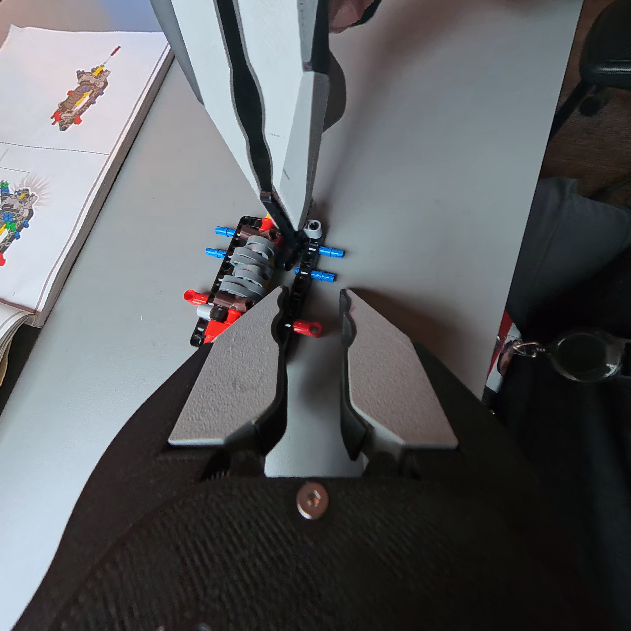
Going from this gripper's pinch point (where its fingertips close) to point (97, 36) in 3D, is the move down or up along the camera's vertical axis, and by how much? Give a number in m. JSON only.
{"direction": "up", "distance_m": 0.248}

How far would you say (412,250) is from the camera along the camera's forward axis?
15.5 centimetres

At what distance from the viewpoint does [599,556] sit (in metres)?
0.128

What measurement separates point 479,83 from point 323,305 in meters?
0.181

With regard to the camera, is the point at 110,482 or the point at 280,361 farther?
the point at 280,361

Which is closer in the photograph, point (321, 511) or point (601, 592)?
point (321, 511)

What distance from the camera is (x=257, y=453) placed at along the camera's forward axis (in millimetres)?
72

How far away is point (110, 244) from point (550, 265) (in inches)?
14.37

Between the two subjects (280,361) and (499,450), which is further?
(280,361)

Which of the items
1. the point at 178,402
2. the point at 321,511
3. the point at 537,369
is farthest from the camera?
the point at 537,369

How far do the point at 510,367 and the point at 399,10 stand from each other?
28.7 centimetres

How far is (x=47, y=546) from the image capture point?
0.480 ft

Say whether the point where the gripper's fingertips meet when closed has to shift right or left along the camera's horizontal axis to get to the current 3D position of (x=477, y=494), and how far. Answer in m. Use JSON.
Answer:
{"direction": "right", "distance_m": 0.033}

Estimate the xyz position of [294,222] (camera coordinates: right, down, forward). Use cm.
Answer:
(-1.1, -4.8, 13.8)

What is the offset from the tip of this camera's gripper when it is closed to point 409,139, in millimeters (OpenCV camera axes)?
(62, -100, 22)

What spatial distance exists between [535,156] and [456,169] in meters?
0.044

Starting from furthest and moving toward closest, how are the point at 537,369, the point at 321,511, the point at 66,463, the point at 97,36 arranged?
the point at 97,36 → the point at 537,369 → the point at 66,463 → the point at 321,511

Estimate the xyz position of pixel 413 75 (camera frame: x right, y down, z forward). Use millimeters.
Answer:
(69, -168, 186)

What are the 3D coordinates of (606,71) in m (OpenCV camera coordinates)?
(0.209, -0.175, 0.190)

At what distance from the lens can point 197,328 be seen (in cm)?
15.2

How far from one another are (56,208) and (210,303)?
0.548ft

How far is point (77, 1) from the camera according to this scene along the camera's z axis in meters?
0.279

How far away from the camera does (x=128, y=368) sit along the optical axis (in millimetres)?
166

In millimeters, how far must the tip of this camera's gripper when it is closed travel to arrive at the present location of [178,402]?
96

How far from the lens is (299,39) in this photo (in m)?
0.089

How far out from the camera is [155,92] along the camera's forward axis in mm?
224

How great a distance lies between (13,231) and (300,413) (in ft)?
0.855
